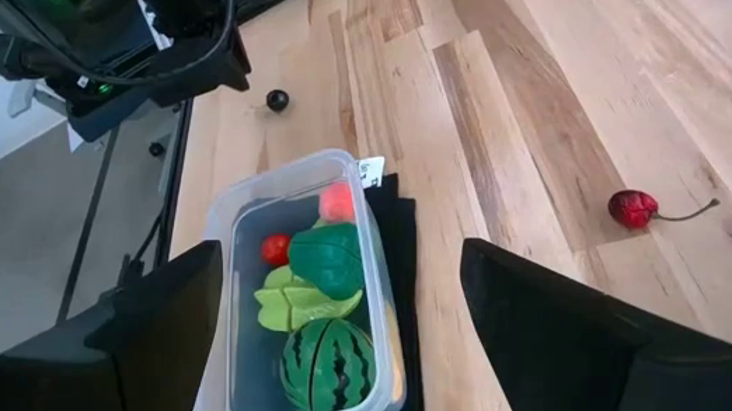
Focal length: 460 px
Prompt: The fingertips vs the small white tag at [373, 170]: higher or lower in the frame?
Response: lower

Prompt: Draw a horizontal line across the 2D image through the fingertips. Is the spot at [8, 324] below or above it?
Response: below

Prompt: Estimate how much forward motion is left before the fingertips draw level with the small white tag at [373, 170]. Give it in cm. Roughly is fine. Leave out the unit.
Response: 27

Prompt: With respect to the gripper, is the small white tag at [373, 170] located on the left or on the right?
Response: right

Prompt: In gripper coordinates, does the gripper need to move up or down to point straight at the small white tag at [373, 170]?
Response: down

